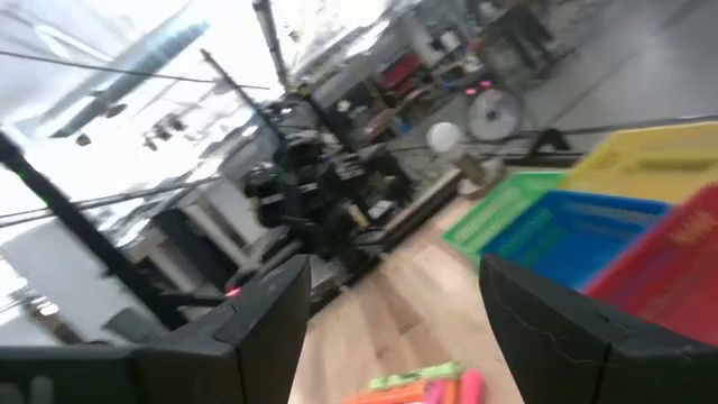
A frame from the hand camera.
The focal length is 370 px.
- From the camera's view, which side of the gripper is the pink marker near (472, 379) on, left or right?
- Right.
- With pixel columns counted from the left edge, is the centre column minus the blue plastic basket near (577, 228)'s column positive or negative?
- Negative.
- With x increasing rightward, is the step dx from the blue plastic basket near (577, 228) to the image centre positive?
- No.
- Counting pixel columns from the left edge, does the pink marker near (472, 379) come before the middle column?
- No.
